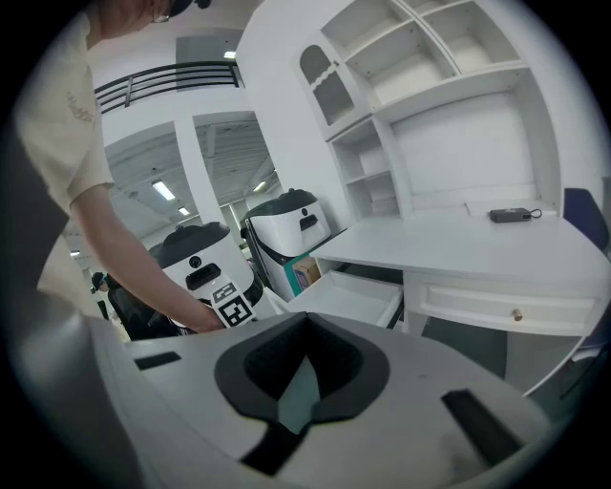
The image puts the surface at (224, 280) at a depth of 2.1 feet.
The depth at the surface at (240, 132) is 6.8 feet.
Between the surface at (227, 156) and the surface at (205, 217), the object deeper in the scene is the surface at (227, 156).
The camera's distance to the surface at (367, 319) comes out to 1.4 feet.
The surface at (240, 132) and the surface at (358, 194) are 8.4 feet apart.
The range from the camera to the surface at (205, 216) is 4.1 feet.
